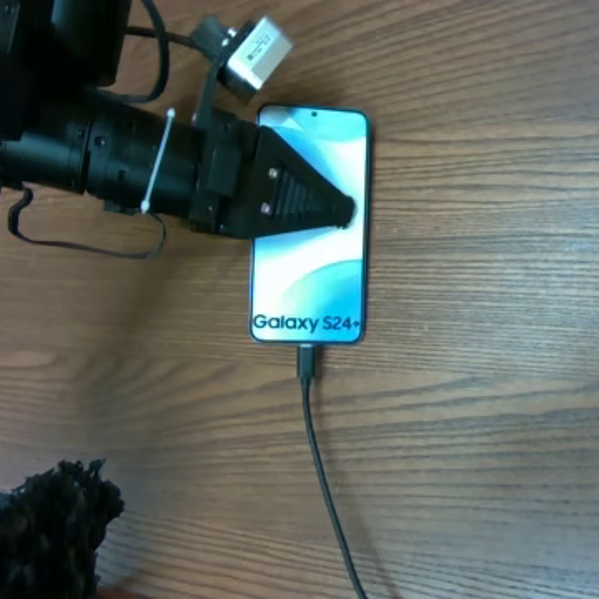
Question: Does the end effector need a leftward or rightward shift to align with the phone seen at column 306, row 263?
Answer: Left

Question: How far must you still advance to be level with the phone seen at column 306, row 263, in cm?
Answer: About 26.9 cm

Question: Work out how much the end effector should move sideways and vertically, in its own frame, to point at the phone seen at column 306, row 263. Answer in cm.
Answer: Left 4.5 cm; down 6.0 cm

